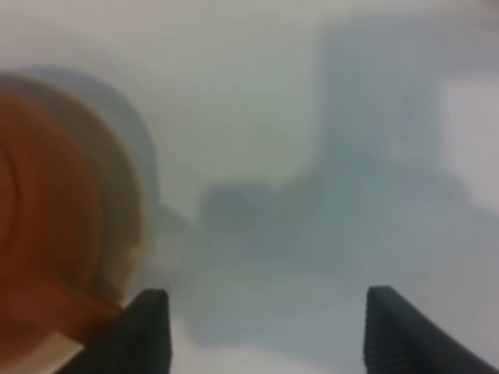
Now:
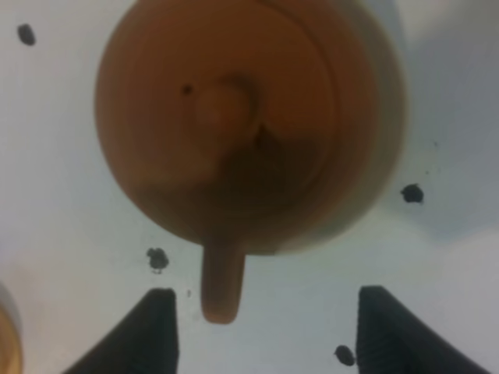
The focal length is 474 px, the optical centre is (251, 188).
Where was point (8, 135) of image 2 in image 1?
out of view
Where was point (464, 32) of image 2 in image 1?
[195, 181]
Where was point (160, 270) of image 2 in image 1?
out of view
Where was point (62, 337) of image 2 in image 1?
out of view
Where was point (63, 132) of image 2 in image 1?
out of view
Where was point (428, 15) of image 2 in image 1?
[161, 166]
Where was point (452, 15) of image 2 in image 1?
[183, 166]
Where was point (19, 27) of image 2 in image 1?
out of view
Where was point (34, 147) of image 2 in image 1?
out of view
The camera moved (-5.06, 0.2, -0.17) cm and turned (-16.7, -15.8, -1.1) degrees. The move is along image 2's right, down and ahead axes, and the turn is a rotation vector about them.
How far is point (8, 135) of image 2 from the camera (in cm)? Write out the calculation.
Same point in image 1: out of view, so can't triangulate
Depth by eye ≈ 20.8 cm
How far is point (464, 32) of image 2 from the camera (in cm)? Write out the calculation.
Same point in image 1: (195, 181)
Lens distortion: small
With the camera's turn undone = (195, 181) rotated by (16.7, 15.8, 1.1) degrees = (330, 37)
Disparity in x = 330 - 464 = -134 px
Pixels from centre = 330 - 251 = 79 px
Depth = (focal length * move right - pixels from centre * move ahead) / disparity = (474 * (-5.06) - 79 * (-0.17)) / (-134) = (-2398.44 - (-13.43)) / (-134) = -2385.01 / (-134) = 17.8 cm
